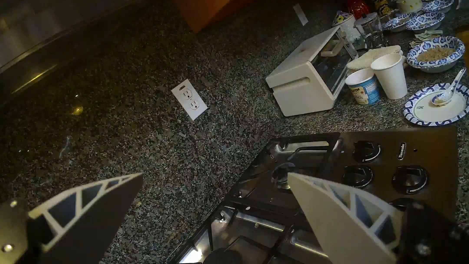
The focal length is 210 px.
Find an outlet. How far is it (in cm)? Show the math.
Position in the image: (185, 92)
Opposite edges: (179, 84), (200, 114)
Size in the image = √((200 − 179)² + (114 − 84)²) = 37 px
Real size ≈ 11.1 cm
Depth = focal length × real size / size in the image = 210 × 11.1 / 37 = 63.0 cm
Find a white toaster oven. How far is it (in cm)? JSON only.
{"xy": [306, 83], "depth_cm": 69.4}
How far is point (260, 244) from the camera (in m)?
0.409
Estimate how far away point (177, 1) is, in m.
0.638
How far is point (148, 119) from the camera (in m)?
0.571
